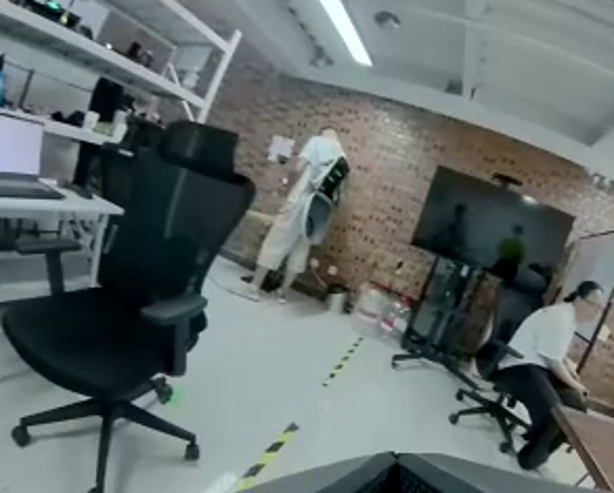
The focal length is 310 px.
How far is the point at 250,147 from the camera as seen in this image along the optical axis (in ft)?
13.758

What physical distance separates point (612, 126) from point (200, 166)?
341.1 centimetres

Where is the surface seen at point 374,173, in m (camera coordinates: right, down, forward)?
(0.721, -0.833, 3.485)

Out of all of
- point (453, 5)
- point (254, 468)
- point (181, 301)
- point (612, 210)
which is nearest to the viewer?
point (181, 301)

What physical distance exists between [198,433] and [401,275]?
224.3 centimetres

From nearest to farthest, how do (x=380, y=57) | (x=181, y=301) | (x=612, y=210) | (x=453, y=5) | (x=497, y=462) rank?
(x=181, y=301) → (x=497, y=462) → (x=453, y=5) → (x=612, y=210) → (x=380, y=57)

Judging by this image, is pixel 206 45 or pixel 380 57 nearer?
pixel 206 45

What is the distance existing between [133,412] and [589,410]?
13.314 ft

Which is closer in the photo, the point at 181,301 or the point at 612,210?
the point at 181,301

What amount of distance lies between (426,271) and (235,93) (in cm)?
351.4

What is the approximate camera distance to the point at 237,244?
13.762ft

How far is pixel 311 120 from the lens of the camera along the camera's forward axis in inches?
151.44

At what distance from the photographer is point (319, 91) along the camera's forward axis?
3827mm

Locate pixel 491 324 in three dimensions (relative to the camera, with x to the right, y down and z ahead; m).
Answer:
(1.239, 0.519, 1.858)

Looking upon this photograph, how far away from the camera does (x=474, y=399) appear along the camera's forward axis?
1942 millimetres

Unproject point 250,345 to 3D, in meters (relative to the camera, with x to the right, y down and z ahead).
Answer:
(-0.407, 0.668, 2.170)

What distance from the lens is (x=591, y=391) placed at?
229.1 centimetres

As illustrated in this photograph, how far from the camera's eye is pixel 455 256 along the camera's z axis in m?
2.322

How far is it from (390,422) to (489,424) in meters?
0.819

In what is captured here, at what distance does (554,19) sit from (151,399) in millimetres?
3352

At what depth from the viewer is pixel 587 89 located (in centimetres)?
199.5

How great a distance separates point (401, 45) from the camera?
3.032 meters
